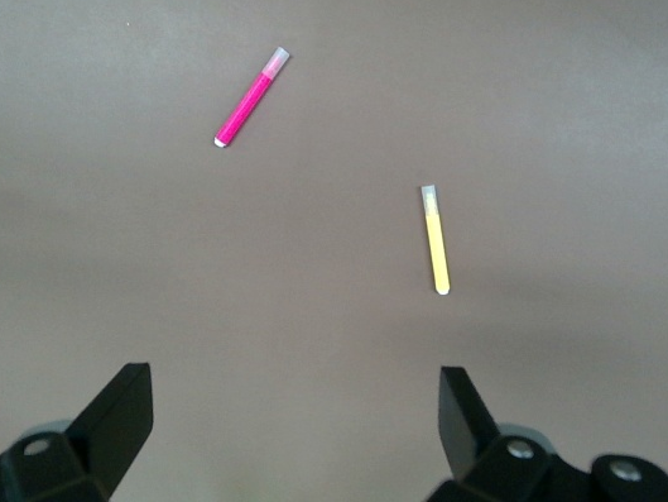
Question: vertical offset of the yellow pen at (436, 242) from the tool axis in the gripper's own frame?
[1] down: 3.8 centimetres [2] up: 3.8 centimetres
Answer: 1

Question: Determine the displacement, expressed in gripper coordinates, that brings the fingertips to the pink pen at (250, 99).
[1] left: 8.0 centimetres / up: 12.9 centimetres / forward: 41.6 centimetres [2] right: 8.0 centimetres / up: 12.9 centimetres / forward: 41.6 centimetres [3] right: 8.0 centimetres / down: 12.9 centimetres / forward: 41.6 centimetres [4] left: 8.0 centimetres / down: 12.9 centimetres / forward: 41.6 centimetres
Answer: 1

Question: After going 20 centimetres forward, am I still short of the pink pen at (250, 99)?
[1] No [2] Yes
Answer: 2

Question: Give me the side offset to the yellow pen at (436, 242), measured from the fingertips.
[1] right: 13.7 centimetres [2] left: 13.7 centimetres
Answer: 1

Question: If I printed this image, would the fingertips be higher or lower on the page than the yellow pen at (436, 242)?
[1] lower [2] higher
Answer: 1

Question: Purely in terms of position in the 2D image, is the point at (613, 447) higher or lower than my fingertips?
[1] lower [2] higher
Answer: 1

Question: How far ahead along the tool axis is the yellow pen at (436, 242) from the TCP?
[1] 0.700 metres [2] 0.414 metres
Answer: 2

